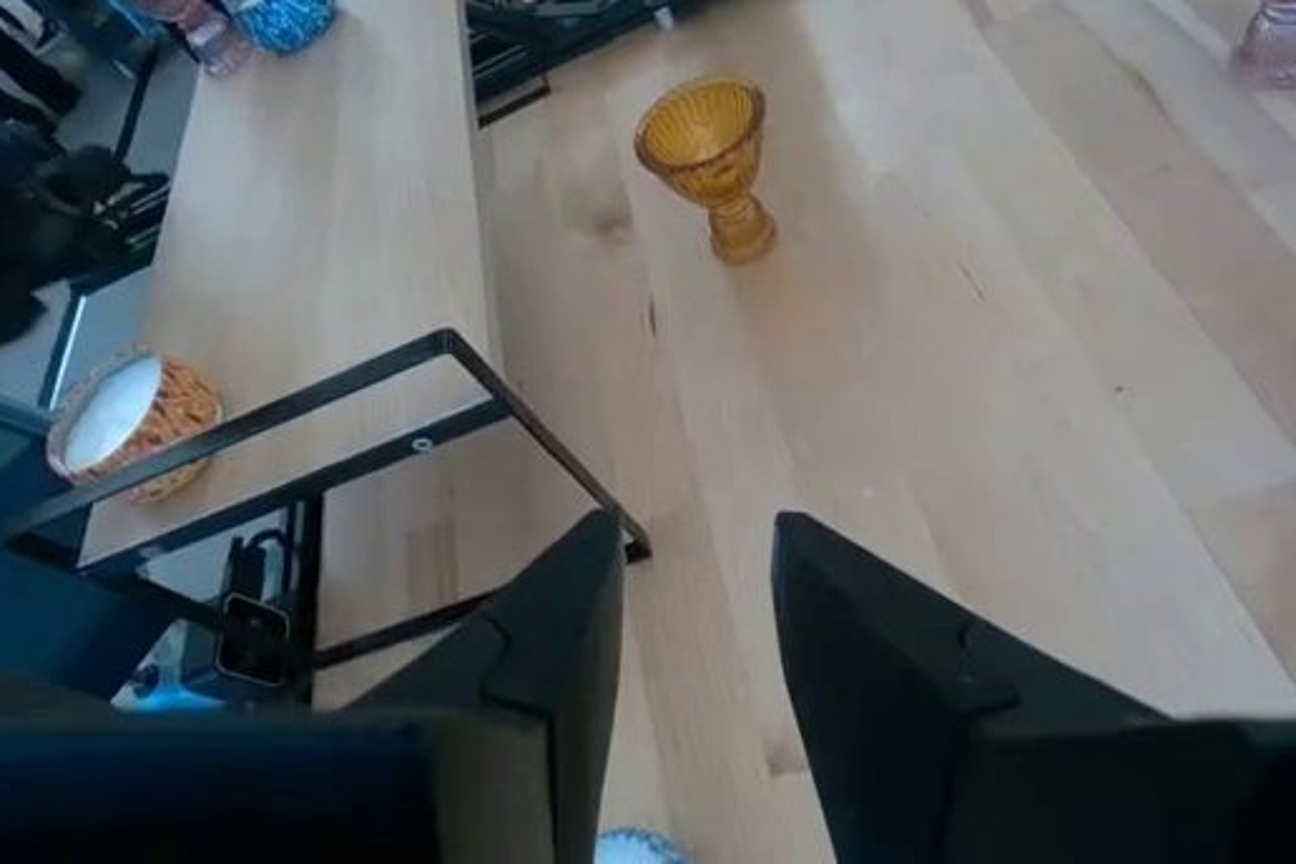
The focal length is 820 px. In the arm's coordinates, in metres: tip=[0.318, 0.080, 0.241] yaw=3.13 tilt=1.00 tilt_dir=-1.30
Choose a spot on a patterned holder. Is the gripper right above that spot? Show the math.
Patterned holder: pixel (184, 410)
Where the gripper would land: (927, 799)
Gap right in the picture ~ -0.237 m
Gap up in the picture ~ 0.129 m
Picture right, in the arm's axes = (cos(yaw), sin(yaw)) = (cos(3.13), sin(3.13)) = (-1.000, 0.012)
Picture up, in the arm's axes = (-sin(yaw), cos(yaw)) = (-0.012, -1.000)
Move = gap right * picture right + gap up * picture up = -0.237 * (-1.000, 0.012) + 0.129 * (-0.012, -1.000) = (0.235, -0.132) m
New position = tip + move = (0.318, 0.080) + (0.235, -0.132) = (0.553, -0.052) m
Distance to move = sqrt(0.235**2 + (-0.132)**2) = 0.270 m
Lined up (within 0.02 m)? 0.270 >= 0.02, so no
